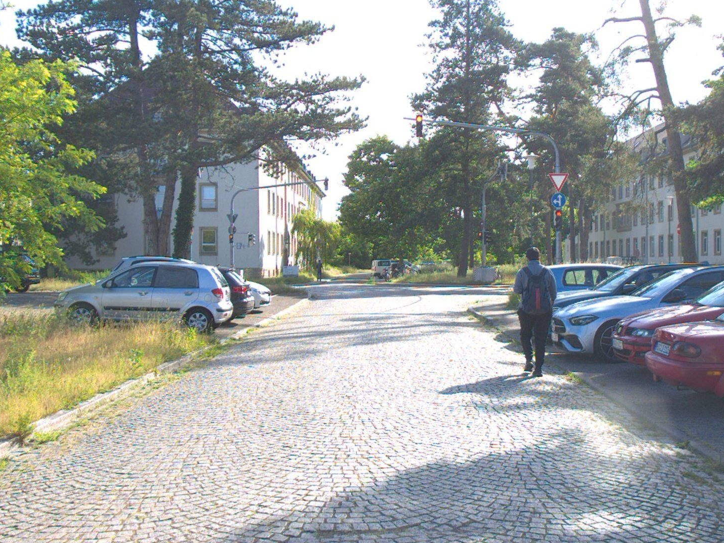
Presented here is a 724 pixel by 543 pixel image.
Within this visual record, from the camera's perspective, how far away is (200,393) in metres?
9.91

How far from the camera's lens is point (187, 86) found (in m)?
35.3

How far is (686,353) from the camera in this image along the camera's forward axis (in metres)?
8.42

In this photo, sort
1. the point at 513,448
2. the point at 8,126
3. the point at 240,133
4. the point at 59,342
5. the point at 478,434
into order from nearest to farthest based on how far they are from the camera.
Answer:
the point at 513,448 → the point at 478,434 → the point at 59,342 → the point at 8,126 → the point at 240,133

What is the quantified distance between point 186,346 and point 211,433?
23.2 ft

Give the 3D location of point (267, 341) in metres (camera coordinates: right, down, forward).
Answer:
(-1.90, 1.33, 16.31)

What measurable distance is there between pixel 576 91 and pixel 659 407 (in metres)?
49.7

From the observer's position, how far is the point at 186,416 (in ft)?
27.6

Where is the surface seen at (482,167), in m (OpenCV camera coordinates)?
(8.47, -6.92, 56.05)

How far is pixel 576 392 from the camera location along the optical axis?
1002cm

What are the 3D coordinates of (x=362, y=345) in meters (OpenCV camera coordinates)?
(0.02, 1.30, 14.94)

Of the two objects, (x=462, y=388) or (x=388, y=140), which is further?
(x=388, y=140)

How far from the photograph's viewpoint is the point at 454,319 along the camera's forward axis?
2207cm

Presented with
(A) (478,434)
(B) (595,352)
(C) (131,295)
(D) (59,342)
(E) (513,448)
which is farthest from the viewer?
(C) (131,295)

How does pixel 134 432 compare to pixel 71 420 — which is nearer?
pixel 134 432

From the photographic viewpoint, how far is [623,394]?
968 cm

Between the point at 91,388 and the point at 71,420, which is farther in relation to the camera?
the point at 91,388

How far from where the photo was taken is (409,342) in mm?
15429

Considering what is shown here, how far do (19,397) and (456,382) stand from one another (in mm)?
5114

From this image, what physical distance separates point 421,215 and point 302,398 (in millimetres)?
51524

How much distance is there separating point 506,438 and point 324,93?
33066 millimetres

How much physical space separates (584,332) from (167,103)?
1133 inches

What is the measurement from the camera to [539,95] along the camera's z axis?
5570 cm
